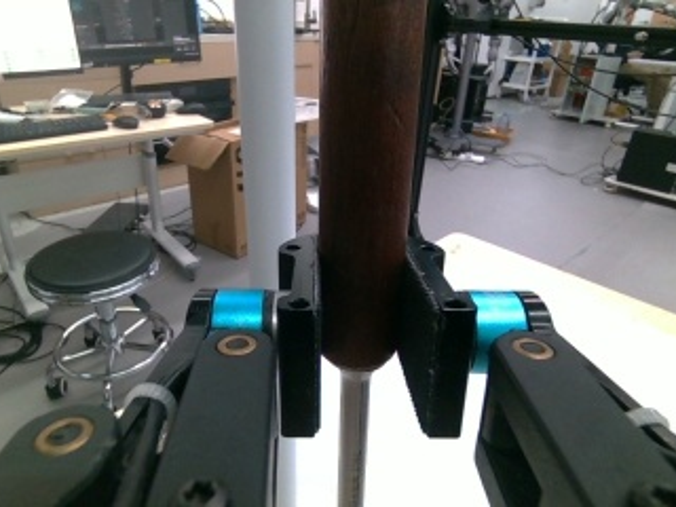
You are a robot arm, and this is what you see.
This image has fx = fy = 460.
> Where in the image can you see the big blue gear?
There isn't a big blue gear in this view.
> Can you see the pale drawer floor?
Nope.
